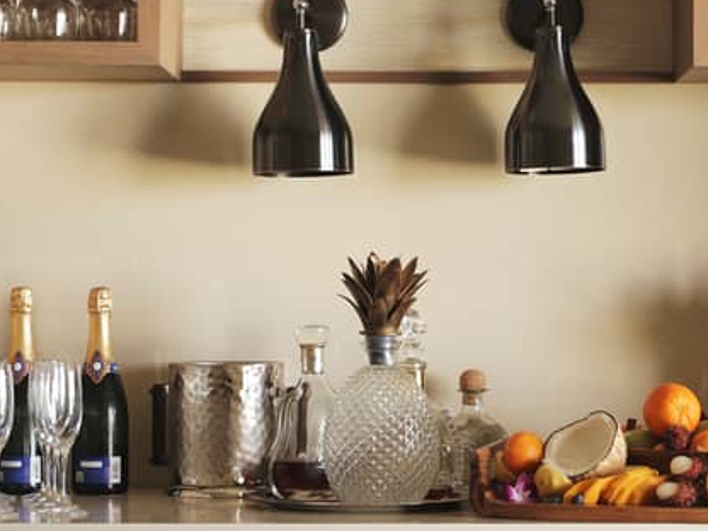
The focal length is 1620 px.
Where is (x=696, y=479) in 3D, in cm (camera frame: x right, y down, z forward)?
(47, 29, 220)

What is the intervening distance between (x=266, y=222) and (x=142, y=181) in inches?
8.7

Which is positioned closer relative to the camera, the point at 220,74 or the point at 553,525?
the point at 553,525

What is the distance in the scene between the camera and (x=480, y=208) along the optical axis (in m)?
2.72

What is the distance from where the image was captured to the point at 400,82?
2.72m

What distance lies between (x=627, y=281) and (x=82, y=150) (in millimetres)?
943

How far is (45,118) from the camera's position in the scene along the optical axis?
109 inches

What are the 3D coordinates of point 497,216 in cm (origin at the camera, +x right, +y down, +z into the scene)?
(24, -8, 271)

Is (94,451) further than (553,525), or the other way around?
(94,451)

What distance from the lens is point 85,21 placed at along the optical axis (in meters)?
2.58

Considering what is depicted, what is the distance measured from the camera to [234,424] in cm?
255

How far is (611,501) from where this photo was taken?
2.18m

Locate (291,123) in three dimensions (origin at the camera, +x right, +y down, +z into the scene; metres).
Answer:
(-0.10, -0.22, 2.53)

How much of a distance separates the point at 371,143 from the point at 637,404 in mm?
625

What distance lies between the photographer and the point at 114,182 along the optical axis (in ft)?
9.04

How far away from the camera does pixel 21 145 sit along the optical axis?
2.77 metres

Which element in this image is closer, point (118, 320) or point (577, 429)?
point (577, 429)

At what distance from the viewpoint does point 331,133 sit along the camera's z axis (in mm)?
2540

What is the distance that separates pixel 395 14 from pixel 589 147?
0.44 m

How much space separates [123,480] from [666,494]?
35.0 inches

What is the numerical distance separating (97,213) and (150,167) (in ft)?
0.39
